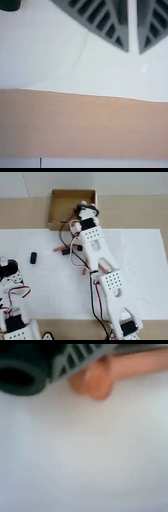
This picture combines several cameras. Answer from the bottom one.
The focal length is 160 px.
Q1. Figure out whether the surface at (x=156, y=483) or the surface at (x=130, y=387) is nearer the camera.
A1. The surface at (x=130, y=387)

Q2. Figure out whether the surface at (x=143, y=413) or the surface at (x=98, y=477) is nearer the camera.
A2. The surface at (x=143, y=413)

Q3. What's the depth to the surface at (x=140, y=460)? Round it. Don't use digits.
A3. Sixteen centimetres

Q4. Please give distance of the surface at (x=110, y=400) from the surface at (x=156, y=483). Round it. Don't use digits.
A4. Ten centimetres

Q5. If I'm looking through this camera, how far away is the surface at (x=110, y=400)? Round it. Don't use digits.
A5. Fourteen centimetres

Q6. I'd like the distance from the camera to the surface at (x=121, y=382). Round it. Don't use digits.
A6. Fourteen centimetres

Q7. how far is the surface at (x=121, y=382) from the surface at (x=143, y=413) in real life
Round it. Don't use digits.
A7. Three centimetres

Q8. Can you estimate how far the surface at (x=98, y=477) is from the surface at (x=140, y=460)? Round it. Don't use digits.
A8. Five centimetres

